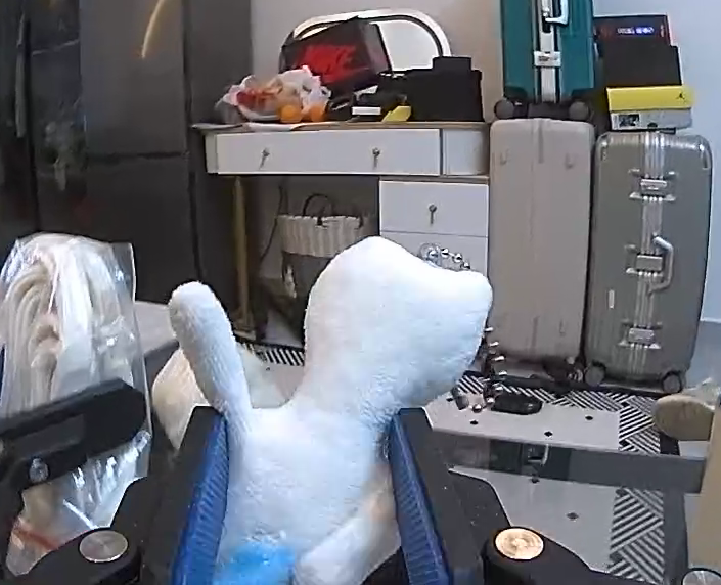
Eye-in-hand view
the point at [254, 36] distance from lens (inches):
93
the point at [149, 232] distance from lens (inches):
86
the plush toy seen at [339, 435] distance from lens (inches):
5
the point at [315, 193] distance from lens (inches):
86
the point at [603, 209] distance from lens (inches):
63
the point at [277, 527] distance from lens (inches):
4
